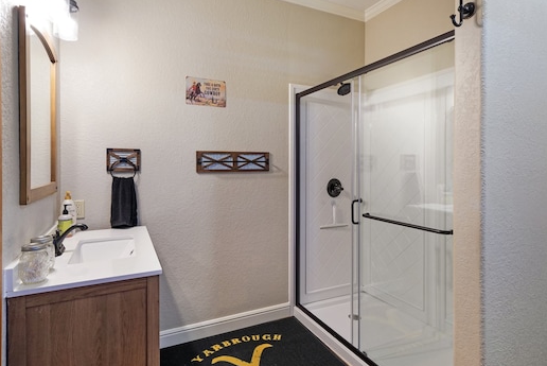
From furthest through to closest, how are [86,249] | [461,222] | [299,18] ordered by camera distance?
[299,18], [86,249], [461,222]

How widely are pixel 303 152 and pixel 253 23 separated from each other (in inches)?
44.3

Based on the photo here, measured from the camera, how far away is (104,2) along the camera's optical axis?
1847mm

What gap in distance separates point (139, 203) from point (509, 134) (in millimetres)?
2038

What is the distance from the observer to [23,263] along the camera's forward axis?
3.43 feet

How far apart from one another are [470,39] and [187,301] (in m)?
2.24

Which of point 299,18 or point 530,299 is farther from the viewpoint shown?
point 299,18

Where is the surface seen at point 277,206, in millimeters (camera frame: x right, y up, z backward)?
(30, -192, -2460)

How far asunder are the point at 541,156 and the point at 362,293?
1.53 meters

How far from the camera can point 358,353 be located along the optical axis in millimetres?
1948

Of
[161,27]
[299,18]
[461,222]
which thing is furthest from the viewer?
[299,18]

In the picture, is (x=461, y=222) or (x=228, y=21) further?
(x=228, y=21)

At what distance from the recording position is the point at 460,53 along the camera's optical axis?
1024 mm

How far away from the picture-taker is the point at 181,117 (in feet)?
6.87

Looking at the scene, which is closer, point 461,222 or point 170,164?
point 461,222

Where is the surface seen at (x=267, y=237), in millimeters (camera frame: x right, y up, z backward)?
(-50, -444, -2430)

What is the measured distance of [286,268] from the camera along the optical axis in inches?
99.6

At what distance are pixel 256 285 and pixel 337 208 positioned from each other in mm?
999

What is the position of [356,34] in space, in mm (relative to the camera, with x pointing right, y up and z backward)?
(800, 1434, -2750)

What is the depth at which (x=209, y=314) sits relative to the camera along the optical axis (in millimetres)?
2254

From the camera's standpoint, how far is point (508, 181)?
103cm

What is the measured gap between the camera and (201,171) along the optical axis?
85.6 inches

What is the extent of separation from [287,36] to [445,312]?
2.40 meters
